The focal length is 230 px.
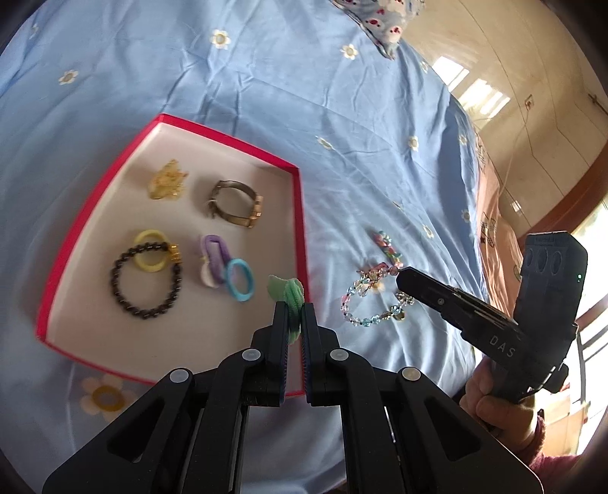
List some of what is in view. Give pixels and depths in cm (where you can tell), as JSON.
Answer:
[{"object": "dark bead bracelet", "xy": [146, 281]}, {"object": "red-rimmed tray", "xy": [300, 212], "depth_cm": 27.3}, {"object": "gold brooch", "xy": [167, 180], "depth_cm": 19.6}, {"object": "watch", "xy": [236, 203], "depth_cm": 25.9}, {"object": "green hair tie", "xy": [291, 293]}]

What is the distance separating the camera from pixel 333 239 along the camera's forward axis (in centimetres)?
31.4

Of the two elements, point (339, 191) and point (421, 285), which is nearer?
point (421, 285)

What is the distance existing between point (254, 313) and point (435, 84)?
0.892m

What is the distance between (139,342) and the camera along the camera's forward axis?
5.33 inches

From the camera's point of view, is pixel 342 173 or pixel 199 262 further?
pixel 342 173

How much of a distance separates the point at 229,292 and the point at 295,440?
0.462 ft

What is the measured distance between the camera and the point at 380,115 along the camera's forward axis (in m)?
0.533

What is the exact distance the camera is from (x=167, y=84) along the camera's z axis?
0.309 m

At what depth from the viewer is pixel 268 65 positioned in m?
0.390

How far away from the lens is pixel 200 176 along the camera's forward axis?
0.819ft

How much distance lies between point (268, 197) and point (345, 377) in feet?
0.834

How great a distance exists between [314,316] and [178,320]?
118mm

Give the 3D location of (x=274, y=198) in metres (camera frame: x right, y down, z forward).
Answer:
(-0.025, -0.066, 0.296)

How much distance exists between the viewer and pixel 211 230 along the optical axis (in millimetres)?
222

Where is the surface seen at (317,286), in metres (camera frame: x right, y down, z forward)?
(0.027, 0.040, 0.250)

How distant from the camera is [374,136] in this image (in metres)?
0.544

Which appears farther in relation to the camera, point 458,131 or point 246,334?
point 458,131
